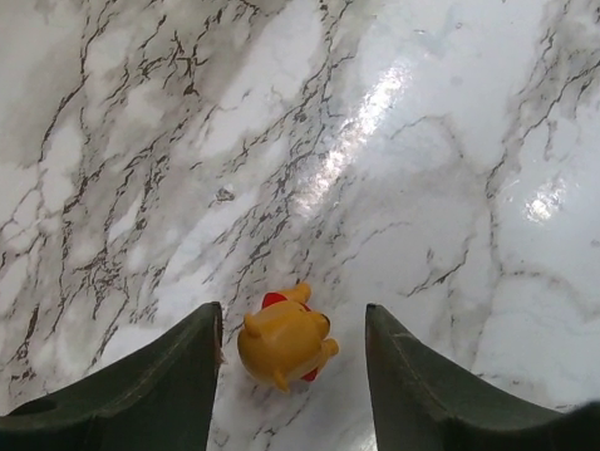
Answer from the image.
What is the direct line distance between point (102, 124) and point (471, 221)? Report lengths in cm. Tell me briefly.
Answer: About 14.6 centimetres.
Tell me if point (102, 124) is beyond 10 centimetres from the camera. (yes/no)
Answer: Yes
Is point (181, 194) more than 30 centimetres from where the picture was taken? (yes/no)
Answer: No
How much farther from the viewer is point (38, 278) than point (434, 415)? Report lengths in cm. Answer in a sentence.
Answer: Point (38, 278) sits 11.8 centimetres further back.
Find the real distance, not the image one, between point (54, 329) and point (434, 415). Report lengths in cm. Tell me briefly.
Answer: Just about 16.1 centimetres.
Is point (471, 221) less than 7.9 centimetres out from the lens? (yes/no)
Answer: No
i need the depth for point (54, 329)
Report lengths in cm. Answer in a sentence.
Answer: It's roughly 18.3 centimetres from the lens.
